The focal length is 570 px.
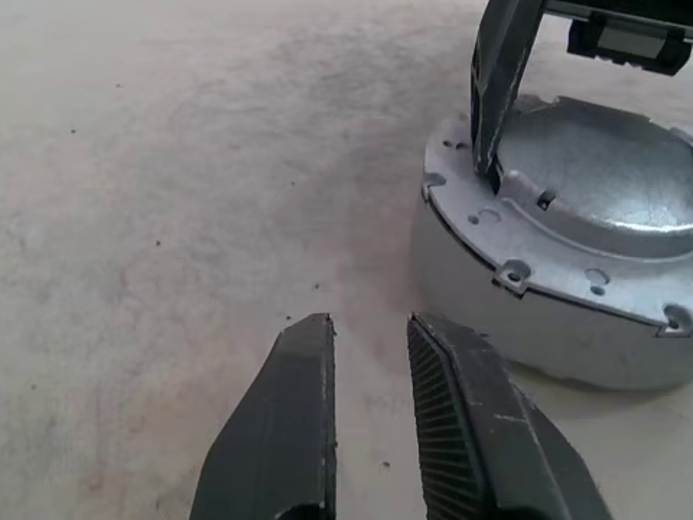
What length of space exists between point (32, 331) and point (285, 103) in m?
0.143

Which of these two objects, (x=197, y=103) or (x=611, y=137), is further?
(x=197, y=103)

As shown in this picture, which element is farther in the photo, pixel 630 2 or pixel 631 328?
pixel 630 2

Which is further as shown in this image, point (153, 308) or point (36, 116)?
point (36, 116)

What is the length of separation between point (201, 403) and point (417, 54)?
8.65 inches

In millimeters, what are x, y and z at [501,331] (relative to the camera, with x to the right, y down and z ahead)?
(38, 18, 142)

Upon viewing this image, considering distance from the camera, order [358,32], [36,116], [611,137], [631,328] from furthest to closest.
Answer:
[358,32]
[36,116]
[611,137]
[631,328]

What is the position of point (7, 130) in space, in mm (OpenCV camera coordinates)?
(-135, -52, 223)

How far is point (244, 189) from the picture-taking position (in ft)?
0.643

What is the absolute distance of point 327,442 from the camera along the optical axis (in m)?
0.064

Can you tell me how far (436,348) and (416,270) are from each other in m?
0.083

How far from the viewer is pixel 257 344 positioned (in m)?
0.145

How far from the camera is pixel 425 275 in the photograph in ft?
0.517

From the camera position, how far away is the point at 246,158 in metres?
0.211

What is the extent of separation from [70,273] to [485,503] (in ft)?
0.466

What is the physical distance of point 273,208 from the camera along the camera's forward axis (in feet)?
0.619

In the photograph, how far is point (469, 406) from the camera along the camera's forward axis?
0.223 feet

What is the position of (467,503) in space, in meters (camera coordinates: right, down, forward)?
(0.013, 0.027, 0.062)

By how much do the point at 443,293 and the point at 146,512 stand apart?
87 mm

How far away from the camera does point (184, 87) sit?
255 millimetres

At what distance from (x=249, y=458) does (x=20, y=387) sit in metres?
0.098

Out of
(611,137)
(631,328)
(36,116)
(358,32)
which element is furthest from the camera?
(358,32)

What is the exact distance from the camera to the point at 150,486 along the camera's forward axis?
4.56 inches
